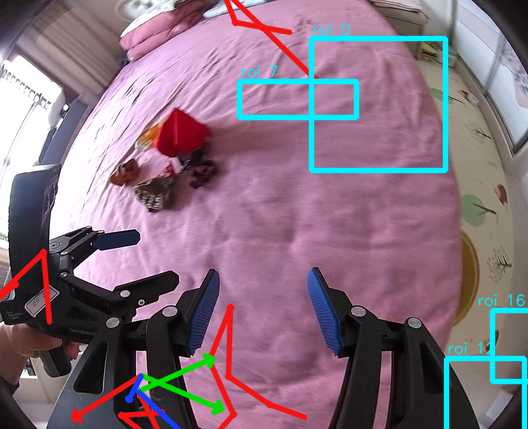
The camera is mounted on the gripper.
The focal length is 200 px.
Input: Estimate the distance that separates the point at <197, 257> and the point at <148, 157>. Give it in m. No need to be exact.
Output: 0.32
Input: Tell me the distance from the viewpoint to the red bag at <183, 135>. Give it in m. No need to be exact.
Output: 0.30
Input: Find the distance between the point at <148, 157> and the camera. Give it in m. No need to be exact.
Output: 0.44
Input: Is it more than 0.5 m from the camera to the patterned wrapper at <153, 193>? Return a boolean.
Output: false
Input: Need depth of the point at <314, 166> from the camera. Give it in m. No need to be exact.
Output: 0.29
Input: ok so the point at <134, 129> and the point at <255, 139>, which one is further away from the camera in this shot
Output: point at <134, 129>
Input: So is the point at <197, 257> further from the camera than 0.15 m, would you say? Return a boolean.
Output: true
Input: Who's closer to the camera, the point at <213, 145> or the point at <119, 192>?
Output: point at <213, 145>
